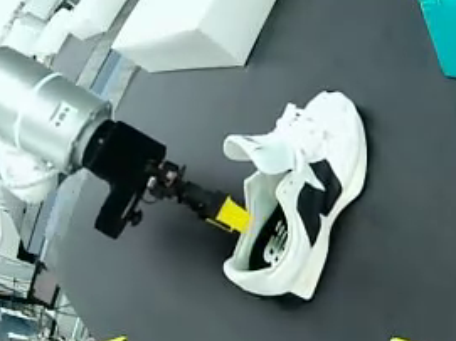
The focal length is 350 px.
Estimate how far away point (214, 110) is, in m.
0.67
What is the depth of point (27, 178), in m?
0.38
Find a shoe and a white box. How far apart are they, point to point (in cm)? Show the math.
Shoe: pixel (308, 160), depth ≈ 42.2 cm
White box: pixel (199, 17), depth ≈ 55.2 cm
Difference in the image plane ≈ 33.2 cm
Depth difference = 55.2 - 42.2 = 13.0 cm
Straight-line distance = √(difference in the image plane² + depth difference²) = √(33.2² + 13.0²) = 35.7 cm
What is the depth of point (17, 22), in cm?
272.6
